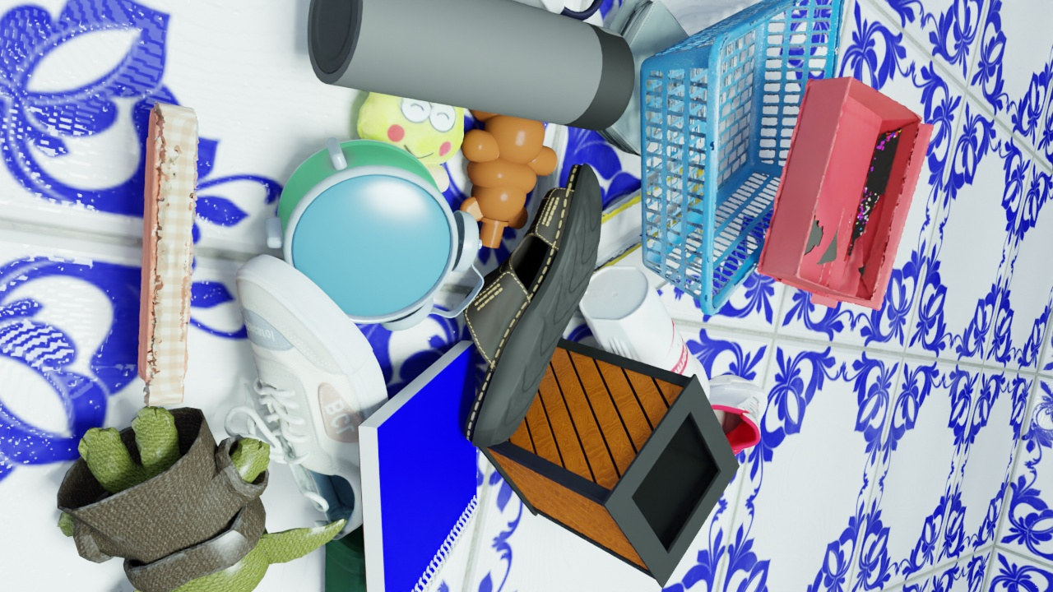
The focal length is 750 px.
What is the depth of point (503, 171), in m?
0.62
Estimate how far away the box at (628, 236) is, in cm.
81.8
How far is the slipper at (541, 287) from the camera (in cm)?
67.4
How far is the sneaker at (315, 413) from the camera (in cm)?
53.7
